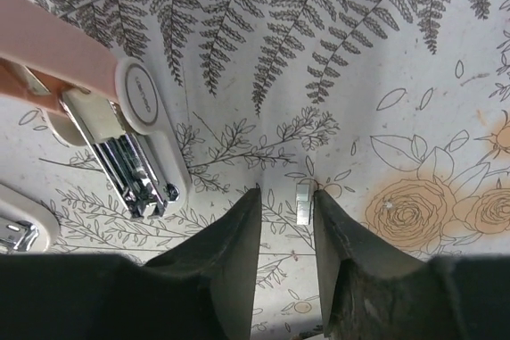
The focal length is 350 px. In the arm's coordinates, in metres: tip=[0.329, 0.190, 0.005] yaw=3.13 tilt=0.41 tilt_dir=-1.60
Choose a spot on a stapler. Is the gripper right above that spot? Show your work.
Stapler: pixel (108, 107)
Where the gripper would land: (286, 194)
Error right in the image: about -0.058 m
Error up in the image: about 0.047 m
Image right, in the arm's axes = (cos(yaw), sin(yaw)) = (cos(3.13), sin(3.13)) = (-1.000, 0.012)
Image up, in the arm's axes = (-sin(yaw), cos(yaw)) = (-0.012, -1.000)
Move = error right * image right + error up * image up = -0.058 * (-1.000, 0.012) + 0.047 * (-0.012, -1.000) = (0.057, -0.048) m
New position = tip + move = (0.329, 0.190) + (0.057, -0.048) = (0.386, 0.142) m
Distance to move = sqrt(0.057^2 + (-0.048)^2) = 0.075 m
Lined up (within 0.02 m)? 0.075 >= 0.02, so no
